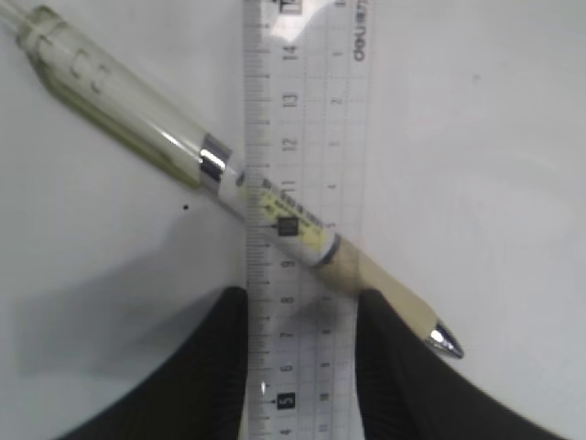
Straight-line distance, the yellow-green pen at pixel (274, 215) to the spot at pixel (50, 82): 5.3 cm.
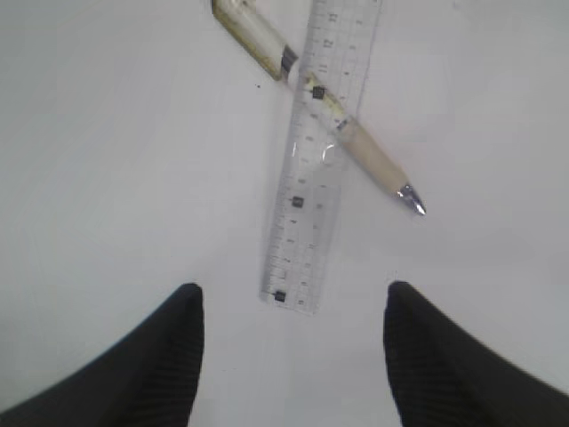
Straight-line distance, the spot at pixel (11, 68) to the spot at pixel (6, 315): 13.2 cm.
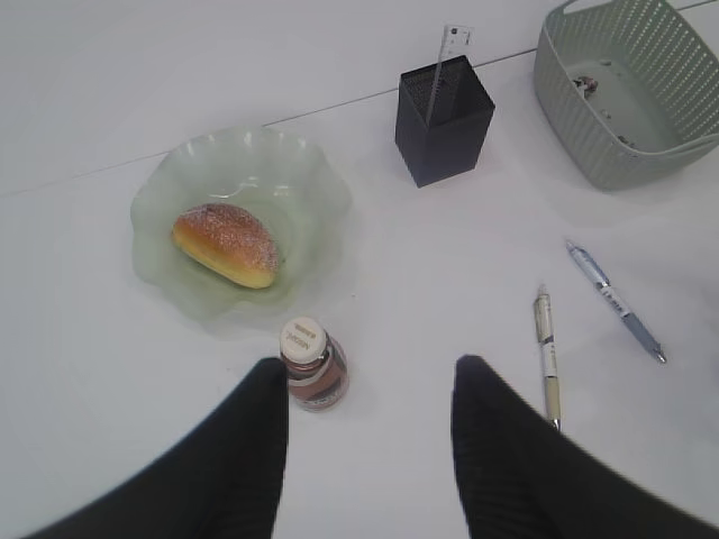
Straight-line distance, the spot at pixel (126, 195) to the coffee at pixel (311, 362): 35.5 cm.
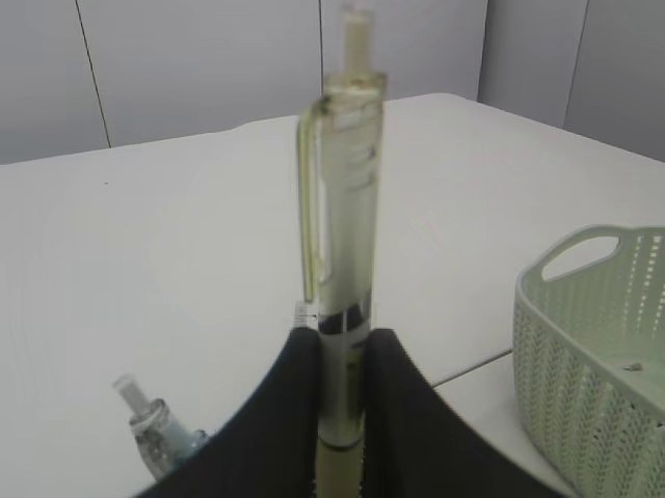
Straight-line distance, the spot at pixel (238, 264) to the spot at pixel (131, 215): 16.6 cm.
